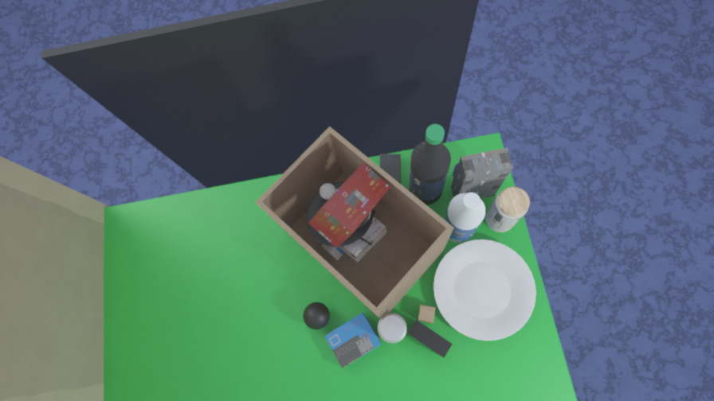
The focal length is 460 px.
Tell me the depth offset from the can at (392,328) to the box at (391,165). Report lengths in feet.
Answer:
Something like 0.7 ft.
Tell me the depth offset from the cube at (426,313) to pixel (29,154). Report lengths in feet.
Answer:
Something like 3.8 ft.
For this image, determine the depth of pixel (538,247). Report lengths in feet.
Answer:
Roughly 5.8 ft.
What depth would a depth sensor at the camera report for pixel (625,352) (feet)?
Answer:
I'd say 5.4 ft.
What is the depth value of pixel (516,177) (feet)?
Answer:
Roughly 6.1 ft from the viewpoint.
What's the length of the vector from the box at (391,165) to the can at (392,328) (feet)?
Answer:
Best guess: 1.2 ft.
